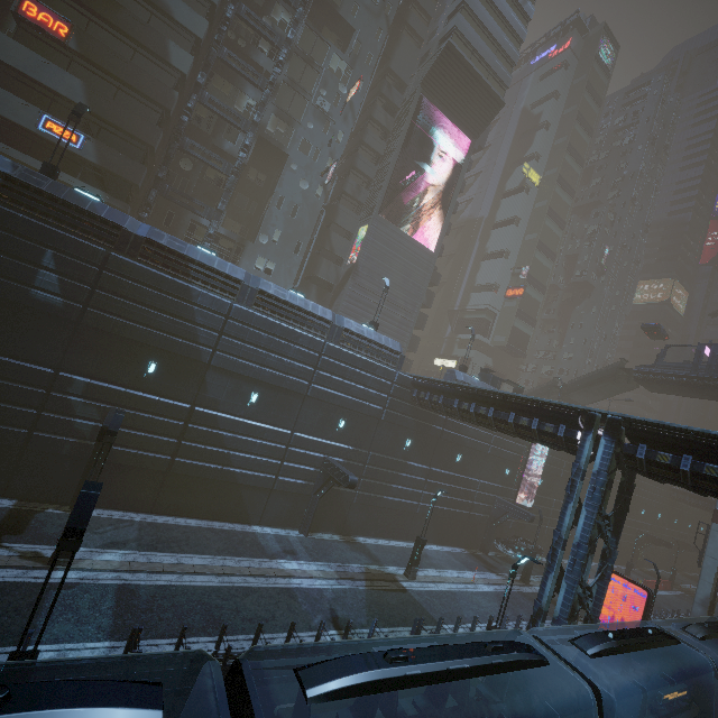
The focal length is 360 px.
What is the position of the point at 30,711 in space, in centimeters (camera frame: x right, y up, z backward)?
(-334, -359, -366)

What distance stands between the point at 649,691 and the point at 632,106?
9779 centimetres

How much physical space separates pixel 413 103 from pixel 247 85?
16.9 metres

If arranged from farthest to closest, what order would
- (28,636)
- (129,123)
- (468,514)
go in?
1. (468,514)
2. (129,123)
3. (28,636)

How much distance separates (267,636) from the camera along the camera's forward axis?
43.1ft

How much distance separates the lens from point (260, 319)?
67.6 ft

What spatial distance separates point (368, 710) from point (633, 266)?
278 feet

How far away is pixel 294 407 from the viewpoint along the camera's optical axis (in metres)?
22.3

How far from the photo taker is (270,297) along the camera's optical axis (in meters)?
21.4

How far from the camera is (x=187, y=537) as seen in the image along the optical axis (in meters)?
17.8

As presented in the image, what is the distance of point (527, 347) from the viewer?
59.4 metres

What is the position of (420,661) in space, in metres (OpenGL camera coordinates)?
(1.10, -5.42, -6.44)

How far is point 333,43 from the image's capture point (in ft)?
118

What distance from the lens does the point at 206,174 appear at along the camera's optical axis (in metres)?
31.3

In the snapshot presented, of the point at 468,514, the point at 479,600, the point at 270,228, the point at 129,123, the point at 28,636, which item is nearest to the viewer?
the point at 28,636

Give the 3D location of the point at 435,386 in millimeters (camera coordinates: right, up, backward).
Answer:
(5151, -1842, -24062)

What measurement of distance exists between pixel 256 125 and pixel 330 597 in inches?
1343

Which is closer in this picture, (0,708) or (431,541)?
(0,708)

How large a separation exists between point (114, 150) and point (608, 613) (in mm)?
49050

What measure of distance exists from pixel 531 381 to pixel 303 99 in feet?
198

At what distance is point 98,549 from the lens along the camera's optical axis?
1467 cm

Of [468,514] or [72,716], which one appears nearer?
[72,716]

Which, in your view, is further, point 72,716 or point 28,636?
point 28,636
